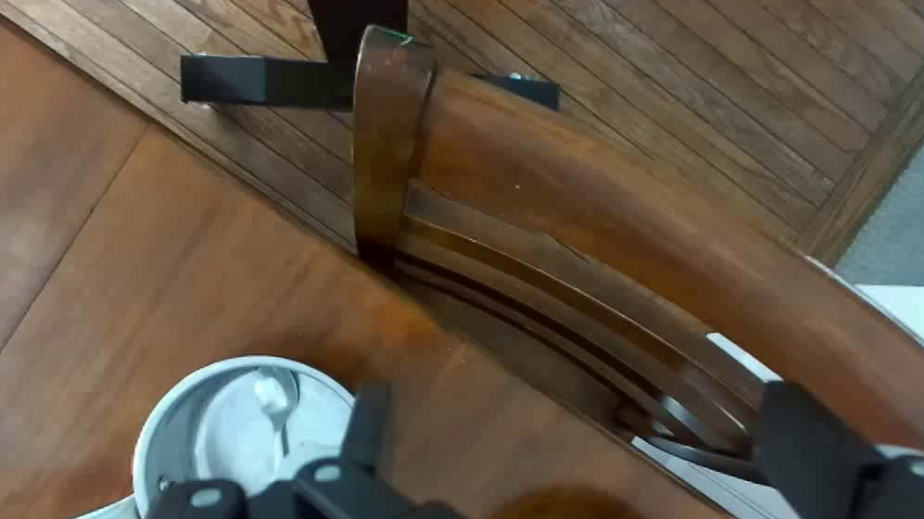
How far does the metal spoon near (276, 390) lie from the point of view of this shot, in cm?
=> 49
